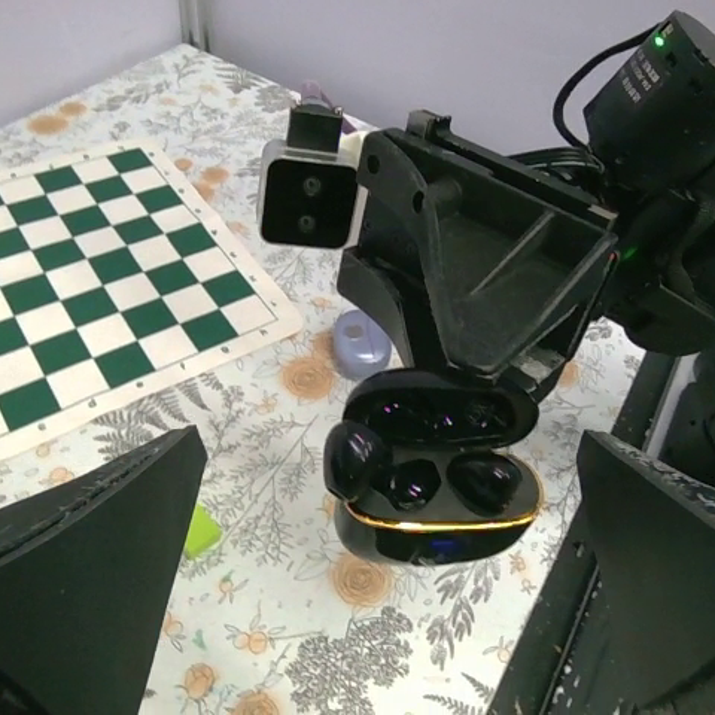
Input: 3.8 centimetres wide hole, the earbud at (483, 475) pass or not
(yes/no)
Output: Yes.
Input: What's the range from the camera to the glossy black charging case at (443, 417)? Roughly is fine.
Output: 16 centimetres.
